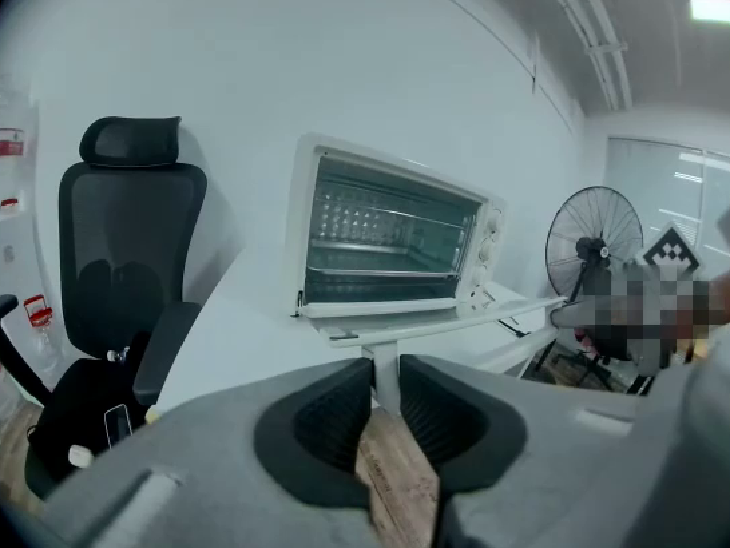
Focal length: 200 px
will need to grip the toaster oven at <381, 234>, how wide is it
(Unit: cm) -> Edge to edge, the toaster oven at <381, 234> spans 24.9 cm.
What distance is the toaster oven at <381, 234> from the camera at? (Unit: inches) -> The camera is separated from the toaster oven at <381, 234> by 22.4 in.
